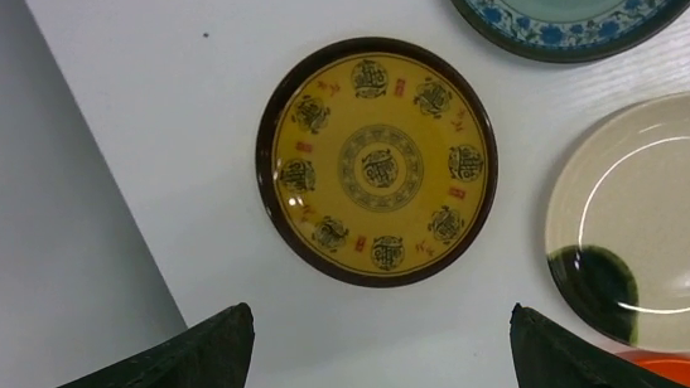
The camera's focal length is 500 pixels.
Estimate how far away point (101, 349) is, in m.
0.385
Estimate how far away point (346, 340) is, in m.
0.356
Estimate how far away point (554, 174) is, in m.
0.298
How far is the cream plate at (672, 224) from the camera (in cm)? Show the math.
Physical size ≈ 14.9 cm
Opposite edges: (672, 96), (672, 350)
Size in pixels = 350 - 96 = 254 px
Distance from the camera = focal length * physical size / size in pixels = 500 * 14.9 / 254 = 29.3 cm
